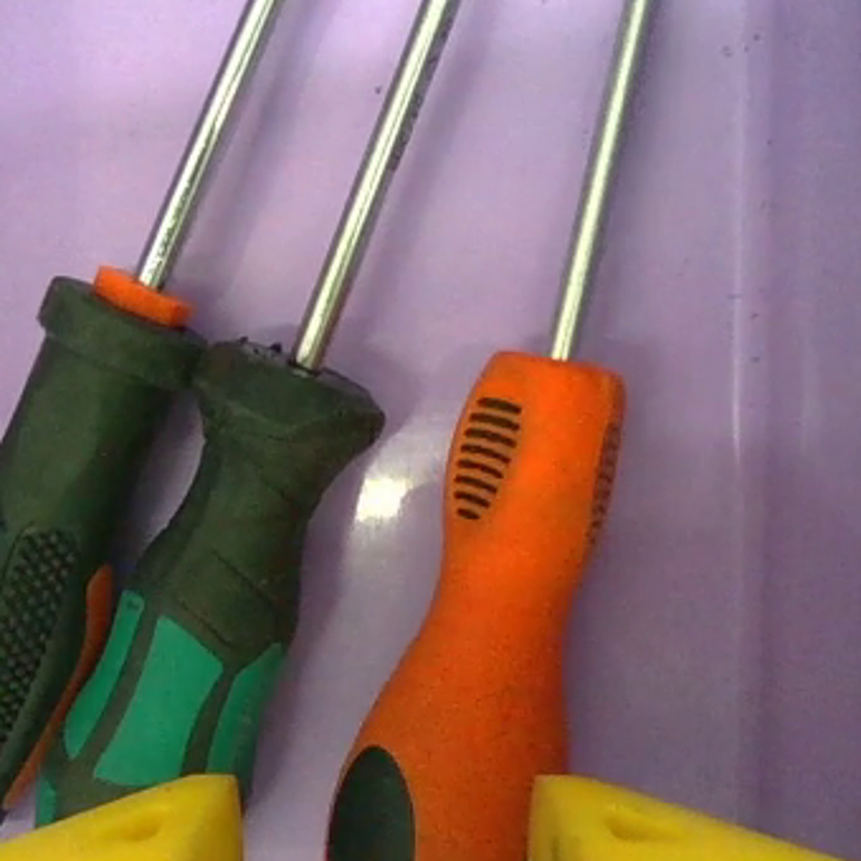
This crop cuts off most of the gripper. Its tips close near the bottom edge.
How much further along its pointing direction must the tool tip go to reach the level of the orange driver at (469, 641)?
3.3 cm
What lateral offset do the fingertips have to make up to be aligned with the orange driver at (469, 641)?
Right by 1.1 cm
